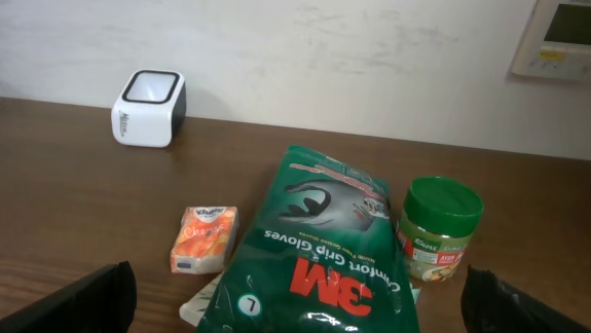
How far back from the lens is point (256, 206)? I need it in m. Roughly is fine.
0.41 meters
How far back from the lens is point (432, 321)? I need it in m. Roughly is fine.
0.29 meters
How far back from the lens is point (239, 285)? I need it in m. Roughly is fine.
0.21 meters
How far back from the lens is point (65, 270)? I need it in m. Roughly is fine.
0.30 meters
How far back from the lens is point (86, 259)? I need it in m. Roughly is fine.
0.31 meters
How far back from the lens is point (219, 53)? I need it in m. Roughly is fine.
0.57 meters
